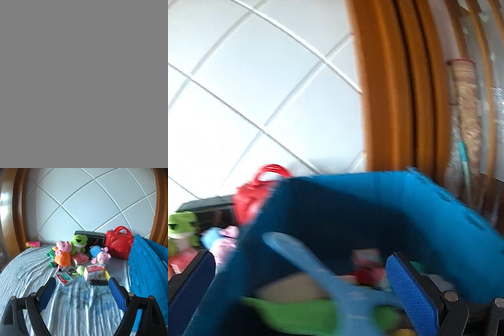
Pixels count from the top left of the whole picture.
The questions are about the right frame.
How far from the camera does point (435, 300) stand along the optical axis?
0.064 m

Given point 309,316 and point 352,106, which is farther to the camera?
point 352,106

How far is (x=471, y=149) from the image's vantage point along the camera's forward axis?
103.3 cm

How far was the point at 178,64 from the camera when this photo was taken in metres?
0.624

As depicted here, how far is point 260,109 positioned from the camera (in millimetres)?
798

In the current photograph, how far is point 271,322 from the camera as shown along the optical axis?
149mm

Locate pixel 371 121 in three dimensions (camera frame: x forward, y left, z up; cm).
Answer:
(85.4, -15.5, 19.6)

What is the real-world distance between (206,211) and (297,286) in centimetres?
62.3

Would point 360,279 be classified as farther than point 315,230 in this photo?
No

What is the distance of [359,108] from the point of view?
94.2cm

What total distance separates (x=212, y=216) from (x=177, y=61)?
27.86 inches

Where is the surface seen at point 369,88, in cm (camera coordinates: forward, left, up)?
(82.2, -14.9, 33.4)

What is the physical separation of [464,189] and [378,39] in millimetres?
928

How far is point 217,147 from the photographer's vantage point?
0.764 metres

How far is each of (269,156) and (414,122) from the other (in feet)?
2.249

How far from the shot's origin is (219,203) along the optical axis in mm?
714
